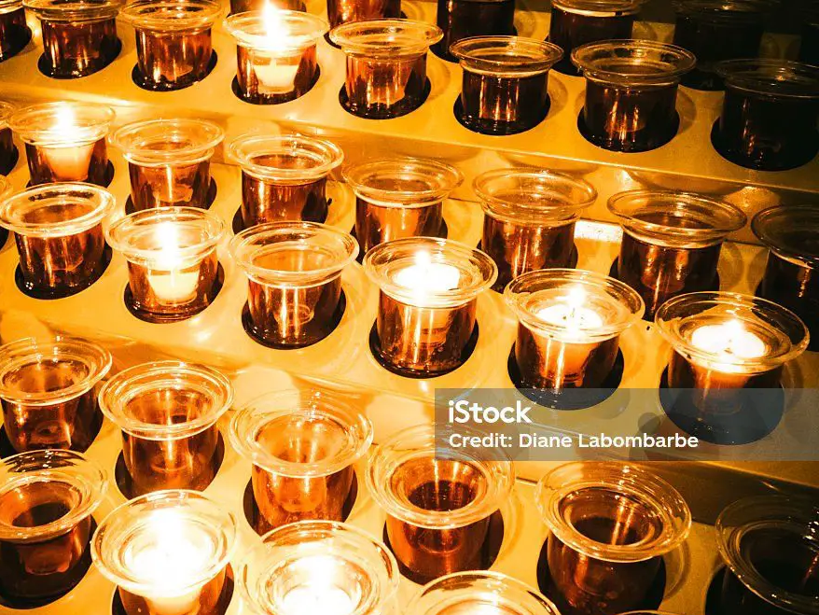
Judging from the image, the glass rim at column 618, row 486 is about 7.4 cm long.
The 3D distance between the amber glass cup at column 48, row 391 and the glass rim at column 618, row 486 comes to 30.0 cm.
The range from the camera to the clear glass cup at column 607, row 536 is 63.4 cm.
